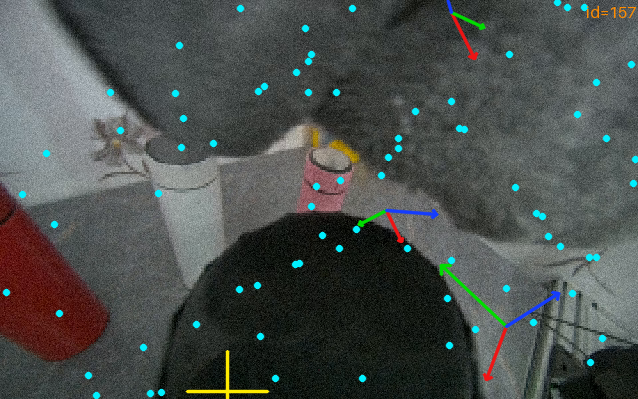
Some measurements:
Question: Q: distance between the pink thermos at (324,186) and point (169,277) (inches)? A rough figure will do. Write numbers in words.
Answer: Eleven inches

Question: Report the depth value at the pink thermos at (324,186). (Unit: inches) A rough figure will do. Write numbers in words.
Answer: Ten inches

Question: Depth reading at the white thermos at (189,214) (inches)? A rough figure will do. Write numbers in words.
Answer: Ten inches

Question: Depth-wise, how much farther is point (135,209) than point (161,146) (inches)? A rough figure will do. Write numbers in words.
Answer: Eight inches

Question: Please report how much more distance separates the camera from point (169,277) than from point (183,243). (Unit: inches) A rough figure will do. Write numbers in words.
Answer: Three inches

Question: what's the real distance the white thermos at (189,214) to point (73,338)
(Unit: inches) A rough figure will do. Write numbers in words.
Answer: Seven inches

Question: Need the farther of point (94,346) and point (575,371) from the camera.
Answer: Point (575,371)

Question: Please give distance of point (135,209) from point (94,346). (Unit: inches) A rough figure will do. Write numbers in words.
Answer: Nine inches

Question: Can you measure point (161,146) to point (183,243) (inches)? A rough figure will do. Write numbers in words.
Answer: Four inches

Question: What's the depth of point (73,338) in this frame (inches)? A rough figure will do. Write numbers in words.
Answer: Ten inches

